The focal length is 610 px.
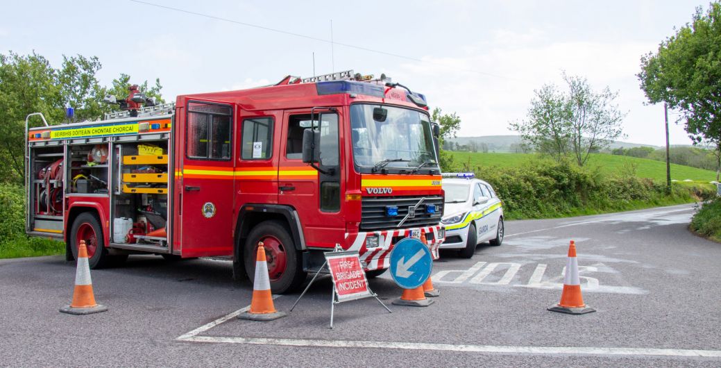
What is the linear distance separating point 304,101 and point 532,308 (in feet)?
13.1

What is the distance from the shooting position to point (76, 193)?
11.1 metres

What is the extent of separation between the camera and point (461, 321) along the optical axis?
684cm

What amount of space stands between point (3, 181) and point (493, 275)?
19.2 metres

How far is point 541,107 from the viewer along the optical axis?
147ft

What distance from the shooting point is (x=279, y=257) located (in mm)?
8367

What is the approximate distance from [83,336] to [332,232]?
3.08m

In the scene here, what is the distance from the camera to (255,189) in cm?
870

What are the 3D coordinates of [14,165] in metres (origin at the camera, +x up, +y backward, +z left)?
(0.67, -22.03, 12.53)

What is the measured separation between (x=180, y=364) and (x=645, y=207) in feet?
145

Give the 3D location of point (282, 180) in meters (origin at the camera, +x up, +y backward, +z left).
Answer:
(0.05, -8.34, 1.06)

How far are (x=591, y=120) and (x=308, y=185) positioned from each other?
135 ft

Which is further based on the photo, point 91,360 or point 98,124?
point 98,124

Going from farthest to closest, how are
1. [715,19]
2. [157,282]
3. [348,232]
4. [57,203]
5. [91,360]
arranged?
[715,19] > [57,203] > [157,282] > [348,232] > [91,360]

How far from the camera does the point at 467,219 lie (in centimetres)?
1248

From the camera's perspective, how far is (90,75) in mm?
23766

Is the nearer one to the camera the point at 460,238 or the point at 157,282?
the point at 157,282

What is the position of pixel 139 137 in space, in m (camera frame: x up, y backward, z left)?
(0.75, -9.79, 3.55)

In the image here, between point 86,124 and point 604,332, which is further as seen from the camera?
point 86,124

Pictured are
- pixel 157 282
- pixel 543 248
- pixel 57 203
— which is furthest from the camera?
pixel 543 248

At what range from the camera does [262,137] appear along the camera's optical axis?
8.73 metres

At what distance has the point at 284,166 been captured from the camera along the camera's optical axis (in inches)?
329

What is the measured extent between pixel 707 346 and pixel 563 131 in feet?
134
